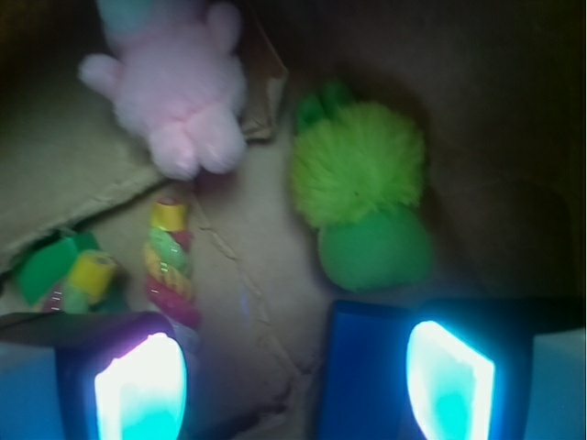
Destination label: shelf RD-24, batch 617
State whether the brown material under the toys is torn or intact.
Torn and creased

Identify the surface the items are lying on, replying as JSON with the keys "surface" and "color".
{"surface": "cardboard-like material", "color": "brown"}

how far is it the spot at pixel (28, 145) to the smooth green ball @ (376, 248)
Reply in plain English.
A string stretched from the spot at pixel (28, 145) to the smooth green ball @ (376, 248) would measure 150 millimetres.

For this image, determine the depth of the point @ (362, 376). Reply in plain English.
Relative to the camera, the point @ (362, 376) sits at a depth of 113 millimetres.

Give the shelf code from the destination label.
RD-24

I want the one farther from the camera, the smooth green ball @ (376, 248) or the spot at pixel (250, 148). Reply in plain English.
In this photo, of the smooth green ball @ (376, 248) and the spot at pixel (250, 148), the more distant one is the spot at pixel (250, 148).

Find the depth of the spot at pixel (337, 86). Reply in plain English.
From the lens, the spot at pixel (337, 86) is about 117 millimetres away.

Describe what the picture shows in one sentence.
A dim view past two brightly lit gripper fingers shows a pink plush toy, a fuzzy green toy, a twisted multicolored item and a blue object on brown, cardboard-like material.

